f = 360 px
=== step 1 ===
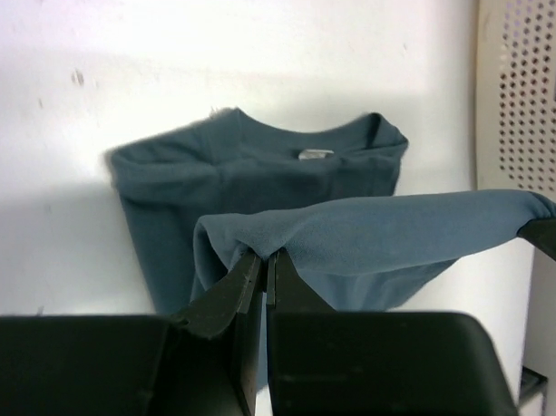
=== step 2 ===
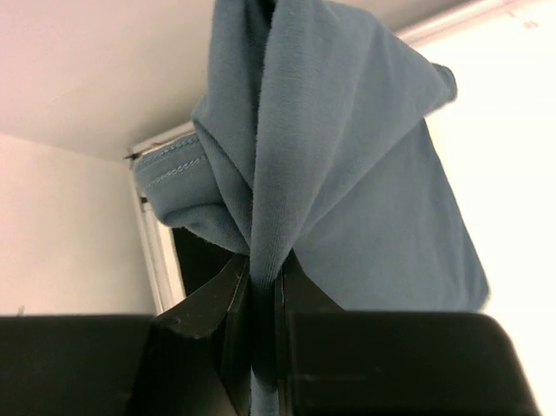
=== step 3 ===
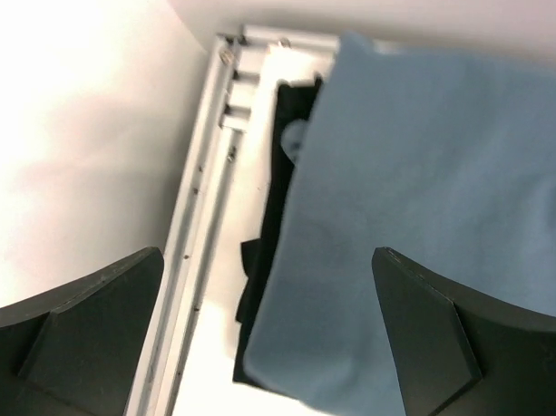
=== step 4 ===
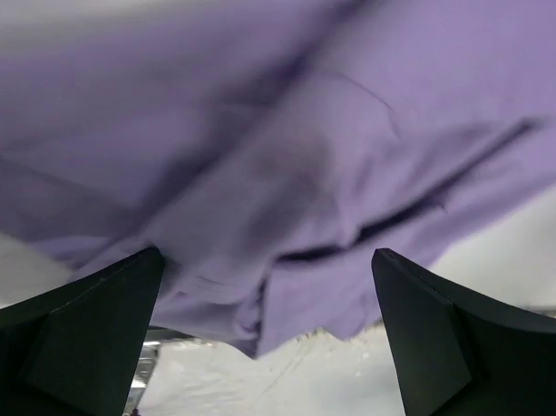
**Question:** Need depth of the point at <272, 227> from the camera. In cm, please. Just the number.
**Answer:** 16.3

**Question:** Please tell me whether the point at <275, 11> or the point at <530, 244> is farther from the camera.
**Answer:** point at <530, 244>

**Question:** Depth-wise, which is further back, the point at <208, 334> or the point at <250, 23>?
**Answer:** point at <208, 334>

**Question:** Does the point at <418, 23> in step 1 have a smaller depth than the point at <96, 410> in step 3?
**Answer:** No.

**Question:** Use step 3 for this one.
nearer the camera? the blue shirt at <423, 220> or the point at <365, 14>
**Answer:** blue shirt at <423, 220>

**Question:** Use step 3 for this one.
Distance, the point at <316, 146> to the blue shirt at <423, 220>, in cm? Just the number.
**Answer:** 8.0

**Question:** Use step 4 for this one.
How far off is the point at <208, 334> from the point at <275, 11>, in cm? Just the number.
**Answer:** 17.2

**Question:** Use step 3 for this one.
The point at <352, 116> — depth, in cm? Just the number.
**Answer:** 22.8

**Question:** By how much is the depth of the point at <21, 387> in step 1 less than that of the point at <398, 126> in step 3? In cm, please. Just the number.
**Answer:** 19.3

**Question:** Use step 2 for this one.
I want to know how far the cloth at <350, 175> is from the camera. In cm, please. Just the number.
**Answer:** 15.2

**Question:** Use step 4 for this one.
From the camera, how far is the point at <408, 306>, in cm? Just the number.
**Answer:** 10.8

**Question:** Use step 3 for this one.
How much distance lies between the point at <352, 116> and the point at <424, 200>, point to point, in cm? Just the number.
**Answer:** 6.9

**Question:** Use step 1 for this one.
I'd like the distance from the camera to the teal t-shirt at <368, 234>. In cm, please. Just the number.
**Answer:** 16.5

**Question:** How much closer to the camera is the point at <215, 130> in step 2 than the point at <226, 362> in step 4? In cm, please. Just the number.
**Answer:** 16.5

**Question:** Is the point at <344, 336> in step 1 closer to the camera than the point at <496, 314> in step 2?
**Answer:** Yes.

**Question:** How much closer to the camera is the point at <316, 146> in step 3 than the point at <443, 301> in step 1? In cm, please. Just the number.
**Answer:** 22.3

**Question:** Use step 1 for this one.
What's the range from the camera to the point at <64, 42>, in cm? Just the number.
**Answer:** 21.3

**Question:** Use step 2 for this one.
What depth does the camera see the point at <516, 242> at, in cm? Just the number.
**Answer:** 30.1

